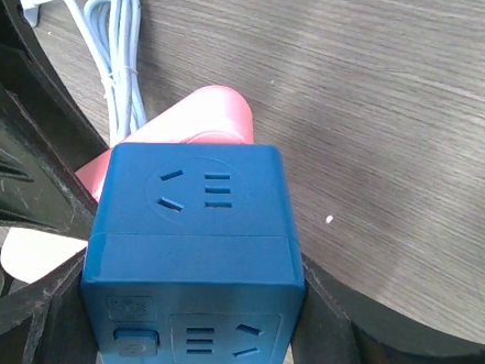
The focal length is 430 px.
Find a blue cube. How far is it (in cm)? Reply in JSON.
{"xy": [193, 280], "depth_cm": 10.7}
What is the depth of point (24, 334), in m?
0.078
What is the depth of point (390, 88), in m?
0.240
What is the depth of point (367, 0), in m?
0.247
